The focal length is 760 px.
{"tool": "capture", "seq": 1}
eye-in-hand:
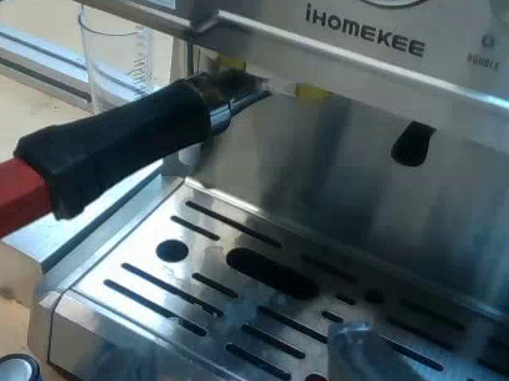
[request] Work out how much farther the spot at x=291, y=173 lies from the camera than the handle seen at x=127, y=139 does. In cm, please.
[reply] 14.6 centimeters
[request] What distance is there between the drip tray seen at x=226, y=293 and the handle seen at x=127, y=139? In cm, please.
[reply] 14.8 centimeters
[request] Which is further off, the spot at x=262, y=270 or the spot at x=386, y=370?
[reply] The spot at x=262, y=270
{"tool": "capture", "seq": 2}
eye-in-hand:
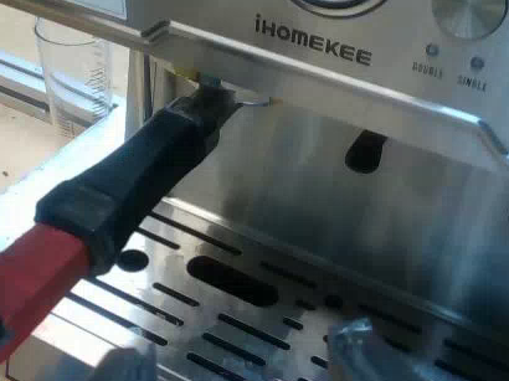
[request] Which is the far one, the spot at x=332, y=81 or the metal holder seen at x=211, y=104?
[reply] The metal holder seen at x=211, y=104
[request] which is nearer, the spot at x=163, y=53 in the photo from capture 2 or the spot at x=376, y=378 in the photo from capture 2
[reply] The spot at x=376, y=378 in the photo from capture 2
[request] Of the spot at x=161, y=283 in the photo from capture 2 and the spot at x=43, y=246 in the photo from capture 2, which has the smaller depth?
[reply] The spot at x=43, y=246 in the photo from capture 2
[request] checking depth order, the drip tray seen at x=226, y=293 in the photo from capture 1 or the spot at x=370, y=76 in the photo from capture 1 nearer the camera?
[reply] The spot at x=370, y=76 in the photo from capture 1
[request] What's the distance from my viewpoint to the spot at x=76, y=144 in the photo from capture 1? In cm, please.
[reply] 27.6 centimeters
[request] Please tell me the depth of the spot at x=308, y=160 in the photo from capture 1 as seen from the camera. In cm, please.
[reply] 41.8 centimeters
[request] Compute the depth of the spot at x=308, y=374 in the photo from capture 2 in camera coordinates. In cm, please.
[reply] 37.0 centimeters
